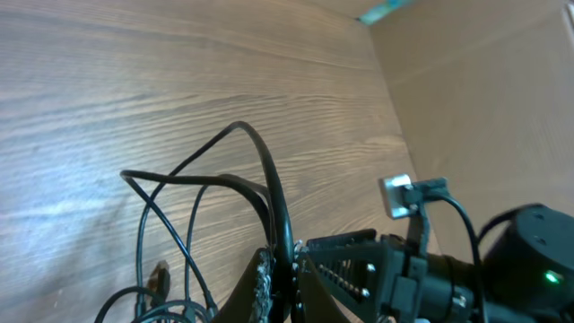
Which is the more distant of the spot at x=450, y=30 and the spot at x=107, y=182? The spot at x=450, y=30.
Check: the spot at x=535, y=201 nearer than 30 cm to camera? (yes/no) No.
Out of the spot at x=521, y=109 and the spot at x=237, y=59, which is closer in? The spot at x=237, y=59.
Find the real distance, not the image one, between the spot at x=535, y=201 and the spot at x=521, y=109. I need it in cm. 23.4 cm.
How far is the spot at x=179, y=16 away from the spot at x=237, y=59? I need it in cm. 11.1 cm.
